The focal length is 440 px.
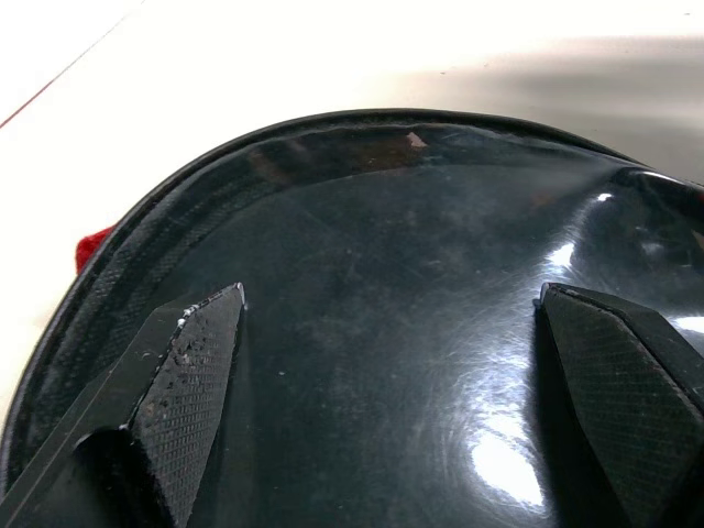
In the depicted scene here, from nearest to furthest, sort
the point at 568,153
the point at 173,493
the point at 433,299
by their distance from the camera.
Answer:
the point at 173,493, the point at 433,299, the point at 568,153

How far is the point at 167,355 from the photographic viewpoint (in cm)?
6.6

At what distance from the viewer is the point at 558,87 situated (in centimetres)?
17.5

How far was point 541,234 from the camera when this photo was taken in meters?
0.117

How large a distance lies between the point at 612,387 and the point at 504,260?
0.046 m

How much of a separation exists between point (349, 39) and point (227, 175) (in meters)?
0.113

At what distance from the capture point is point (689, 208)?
11.4 cm

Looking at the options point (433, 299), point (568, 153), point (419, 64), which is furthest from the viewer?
point (419, 64)

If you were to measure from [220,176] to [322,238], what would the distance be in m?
0.037

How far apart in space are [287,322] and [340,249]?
2.5 centimetres

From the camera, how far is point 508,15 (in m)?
0.217

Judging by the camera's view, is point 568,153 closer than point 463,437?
No

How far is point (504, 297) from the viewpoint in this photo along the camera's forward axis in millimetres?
106

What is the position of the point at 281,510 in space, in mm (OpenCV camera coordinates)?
(-13, 46, 81)

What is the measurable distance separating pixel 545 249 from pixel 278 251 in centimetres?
7.1

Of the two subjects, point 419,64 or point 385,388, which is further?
point 419,64

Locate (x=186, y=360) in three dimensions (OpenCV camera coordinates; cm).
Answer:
(-2.7, 1.6, 7.3)

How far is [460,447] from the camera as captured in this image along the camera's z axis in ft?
0.285

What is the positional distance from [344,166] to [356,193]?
0.012 metres

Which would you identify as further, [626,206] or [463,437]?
[626,206]

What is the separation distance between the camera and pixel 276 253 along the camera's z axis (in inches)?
4.69

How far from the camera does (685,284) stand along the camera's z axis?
0.337 feet

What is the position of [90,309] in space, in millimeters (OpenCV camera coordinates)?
(-61, 10, 101)
